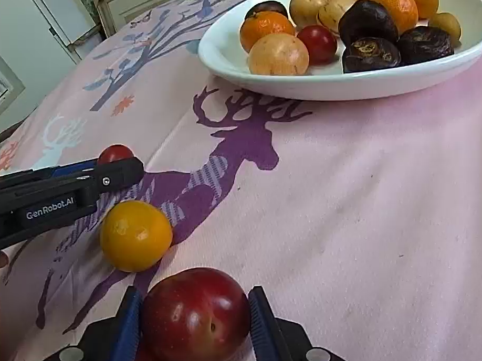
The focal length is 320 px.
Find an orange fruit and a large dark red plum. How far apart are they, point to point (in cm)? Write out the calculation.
Orange fruit: at (134, 235), depth ≈ 15.3 cm
Large dark red plum: at (196, 317), depth ≈ 10.3 cm
Offset in the image plane ≈ 3.8 cm
Depth offset = 15.3 - 10.3 = 5.0 cm
Straight-line distance = √(offset in the image plane² + depth offset²) = √(3.8² + 5.0²) = 6.3 cm
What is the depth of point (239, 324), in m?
0.11
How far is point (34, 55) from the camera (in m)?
1.18
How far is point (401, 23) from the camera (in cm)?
17.4
